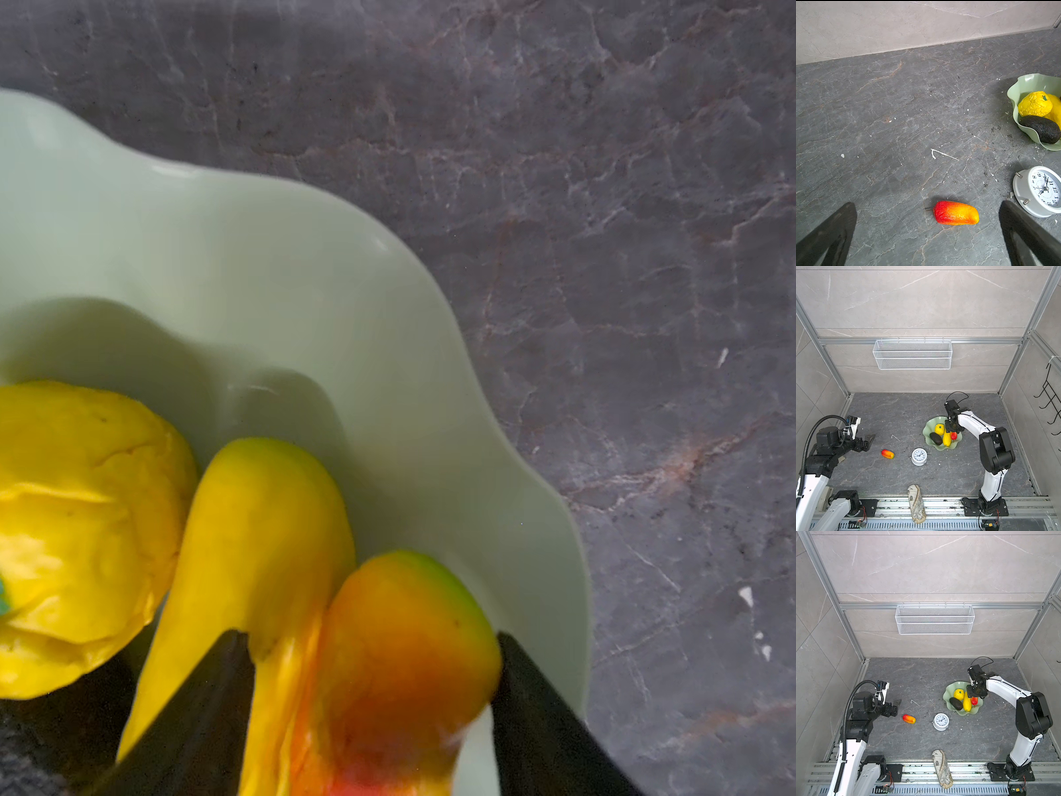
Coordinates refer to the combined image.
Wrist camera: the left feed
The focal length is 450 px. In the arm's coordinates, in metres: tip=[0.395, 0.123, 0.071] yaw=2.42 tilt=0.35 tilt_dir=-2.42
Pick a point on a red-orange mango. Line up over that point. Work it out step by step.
Red-orange mango: pixel (402, 655)
Going straight down, the gripper lands at: (372, 649)
Offset right in the picture ≈ 0.005 m
Offset up in the picture ≈ 0.007 m
Picture right, in the arm's axes = (cos(yaw), sin(yaw)) = (cos(2.42), sin(2.42)) = (-0.751, 0.661)
Picture up, in the arm's axes = (-sin(yaw), cos(yaw)) = (-0.661, -0.751)
Move = offset right × picture right + offset up × picture up = 0.005 × (-0.751, 0.661) + 0.007 × (-0.661, -0.751) = (-0.008, -0.002) m
Goal = tip + move = (0.395, 0.123) + (-0.008, -0.002) = (0.387, 0.121) m
Length of the move = √((-0.008)² + (-0.002)²) = 0.008 m
Lined up to begin with (within 0.02 m)? 0.008 < 0.02, so yes
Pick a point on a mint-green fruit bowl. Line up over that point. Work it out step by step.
Mint-green fruit bowl: pixel (174, 228)
Going straight down, the gripper lands at: (372, 649)
Offset right in the picture ≈ -0.040 m
Offset up in the picture ≈ 0.082 m
Picture right, in the arm's axes = (cos(yaw), sin(yaw)) = (cos(2.42), sin(2.42)) = (-0.751, 0.661)
Picture up, in the arm's axes = (-sin(yaw), cos(yaw)) = (-0.661, -0.751)
Move = offset right × picture right + offset up × picture up = -0.040 × (-0.751, 0.661) + 0.082 × (-0.661, -0.751) = (-0.024, -0.088) m
Goal = tip + move = (0.395, 0.123) + (-0.024, -0.088) = (0.371, 0.035) m
Length of the move = √((-0.024)² + (-0.088)²) = 0.091 m
Lined up to begin with (within 0.02 m)? 0.091 ≥ 0.02, so no
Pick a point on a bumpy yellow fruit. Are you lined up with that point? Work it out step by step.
Bumpy yellow fruit: pixel (14, 538)
Going straight down, the gripper lands at: (372, 649)
Offset right in the picture ≈ -0.068 m
Offset up in the picture ≈ 0.026 m
Picture right, in the arm's axes = (cos(yaw), sin(yaw)) = (cos(2.42), sin(2.42)) = (-0.751, 0.661)
Picture up, in the arm's axes = (-sin(yaw), cos(yaw)) = (-0.661, -0.751)
Move = offset right × picture right + offset up × picture up = -0.068 × (-0.751, 0.661) + 0.026 × (-0.661, -0.751) = (0.034, -0.064) m
Goal = tip + move = (0.395, 0.123) + (0.034, -0.064) = (0.429, 0.059) m
Length of the move = √(0.034² + (-0.064)²) = 0.072 m
Lined up (within 0.02 m)? 0.072 ≥ 0.02, so no
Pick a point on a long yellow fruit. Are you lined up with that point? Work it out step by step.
Long yellow fruit: pixel (263, 538)
Going straight down, the gripper lands at: (372, 649)
Offset right in the picture ≈ -0.024 m
Offset up in the picture ≈ 0.020 m
Picture right, in the arm's axes = (cos(yaw), sin(yaw)) = (cos(2.42), sin(2.42)) = (-0.751, 0.661)
Picture up, in the arm's axes = (-sin(yaw), cos(yaw)) = (-0.661, -0.751)
Move = offset right × picture right + offset up × picture up = -0.024 × (-0.751, 0.661) + 0.020 × (-0.661, -0.751) = (0.005, -0.031) m
Goal = tip + move = (0.395, 0.123) + (0.005, -0.031) = (0.400, 0.092) m
Length of the move = √(0.005² + (-0.031)²) = 0.031 m
Lined up (within 0.02 m)? 0.031 ≥ 0.02, so no
